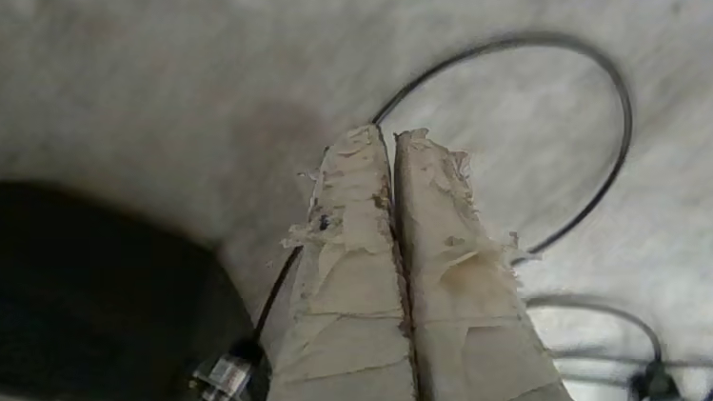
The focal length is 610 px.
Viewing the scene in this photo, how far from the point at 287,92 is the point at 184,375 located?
214mm

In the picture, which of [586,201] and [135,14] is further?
[586,201]

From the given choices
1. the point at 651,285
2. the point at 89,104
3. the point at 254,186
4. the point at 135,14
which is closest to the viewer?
the point at 135,14

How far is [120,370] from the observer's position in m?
0.314

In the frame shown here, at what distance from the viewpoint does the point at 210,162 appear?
0.483 m

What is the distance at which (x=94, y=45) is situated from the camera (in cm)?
42.1

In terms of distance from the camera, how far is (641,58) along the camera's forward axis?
0.453 m

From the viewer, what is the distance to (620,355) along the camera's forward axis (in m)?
0.679

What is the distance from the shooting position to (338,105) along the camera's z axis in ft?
1.508

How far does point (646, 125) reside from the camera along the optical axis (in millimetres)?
489

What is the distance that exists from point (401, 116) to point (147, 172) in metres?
0.208

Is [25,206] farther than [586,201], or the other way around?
[586,201]

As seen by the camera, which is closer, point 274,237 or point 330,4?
point 330,4

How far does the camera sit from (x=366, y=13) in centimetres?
41.8

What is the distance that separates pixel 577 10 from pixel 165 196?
346mm

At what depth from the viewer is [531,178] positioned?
512 millimetres

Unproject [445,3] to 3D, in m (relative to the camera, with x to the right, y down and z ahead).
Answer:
(0.061, -0.135, 0.418)

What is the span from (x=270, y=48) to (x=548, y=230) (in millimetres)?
293

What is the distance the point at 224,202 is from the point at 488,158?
0.723ft

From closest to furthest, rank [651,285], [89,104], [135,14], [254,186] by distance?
[135,14] → [89,104] → [254,186] → [651,285]

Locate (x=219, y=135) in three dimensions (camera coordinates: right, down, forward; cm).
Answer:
(-10.7, -5.0, 46.9)

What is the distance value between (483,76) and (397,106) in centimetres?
6.6

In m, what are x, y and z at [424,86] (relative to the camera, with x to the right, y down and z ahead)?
(0.049, -0.085, 0.453)
